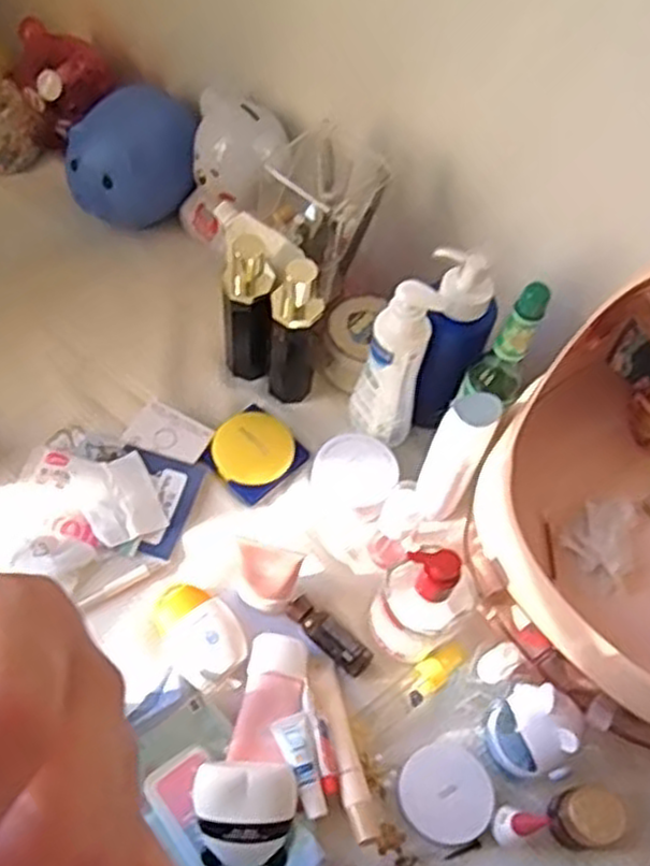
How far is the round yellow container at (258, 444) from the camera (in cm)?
78.8
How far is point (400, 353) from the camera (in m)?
0.695
